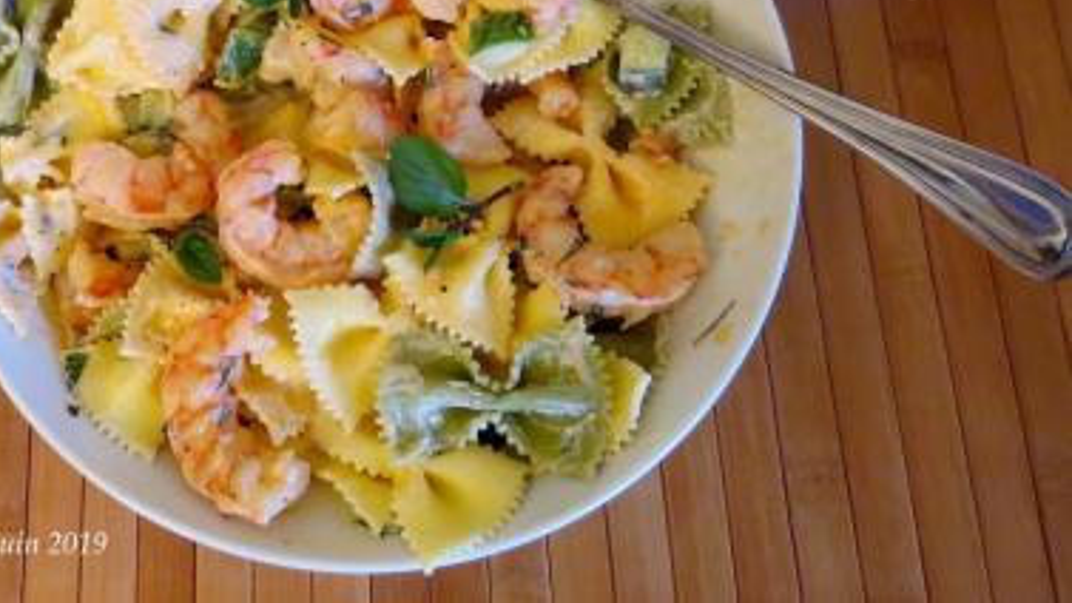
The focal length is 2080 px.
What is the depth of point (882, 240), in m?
0.640
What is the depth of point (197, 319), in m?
0.589
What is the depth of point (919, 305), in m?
0.633
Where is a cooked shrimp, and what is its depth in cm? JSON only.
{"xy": [217, 419], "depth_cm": 57.9}
